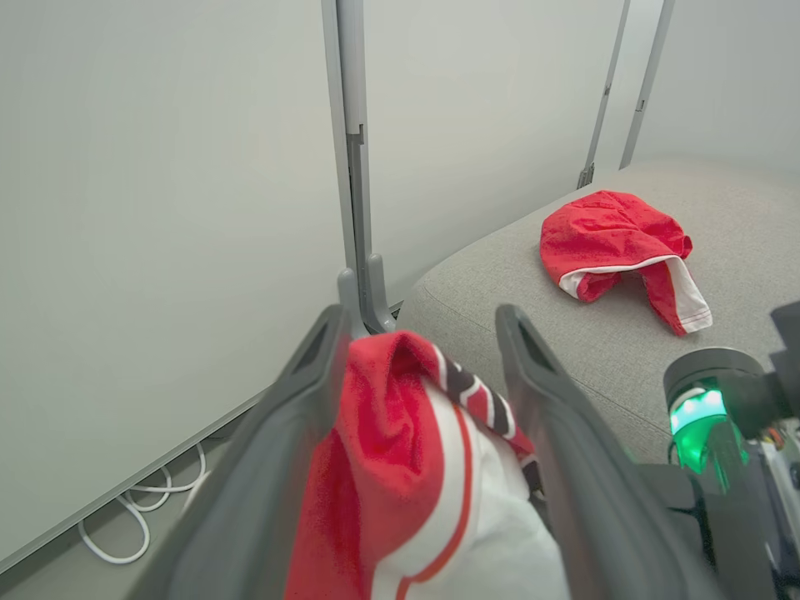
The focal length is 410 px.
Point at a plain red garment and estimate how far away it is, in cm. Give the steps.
Location: (612, 242)
Opposite edges: (543, 225), (691, 277)
Apparent span = √((691 - 543)² + (277 - 225)²) = 157 px
Real span ≈ 20.3 cm
Distance from the camera = focal length × real span / apparent span = 410 × 20.3 / 157 = 53.0 cm
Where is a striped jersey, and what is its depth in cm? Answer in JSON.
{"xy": [387, 451], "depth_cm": 10.1}
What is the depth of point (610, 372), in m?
0.43
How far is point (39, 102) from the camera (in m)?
0.38
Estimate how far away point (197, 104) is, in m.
0.49
